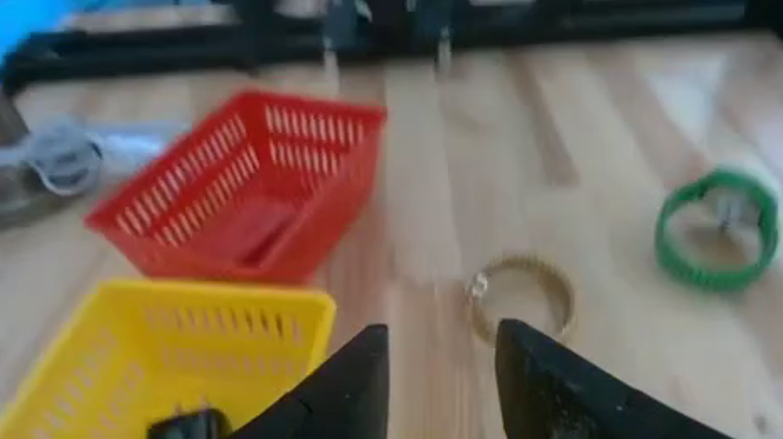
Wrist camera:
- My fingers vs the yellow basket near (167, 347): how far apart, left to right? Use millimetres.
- Left: 121 millimeters.
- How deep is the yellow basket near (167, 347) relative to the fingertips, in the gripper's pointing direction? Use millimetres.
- 132 millimeters.
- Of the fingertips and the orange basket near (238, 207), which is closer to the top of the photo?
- The orange basket near (238, 207).
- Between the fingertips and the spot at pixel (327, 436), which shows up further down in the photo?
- The spot at pixel (327, 436).
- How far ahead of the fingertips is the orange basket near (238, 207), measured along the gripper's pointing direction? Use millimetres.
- 261 millimeters.
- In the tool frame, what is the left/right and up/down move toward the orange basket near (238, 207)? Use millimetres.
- Left: 119 millimeters and down: 42 millimeters.
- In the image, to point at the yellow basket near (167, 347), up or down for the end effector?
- Down.
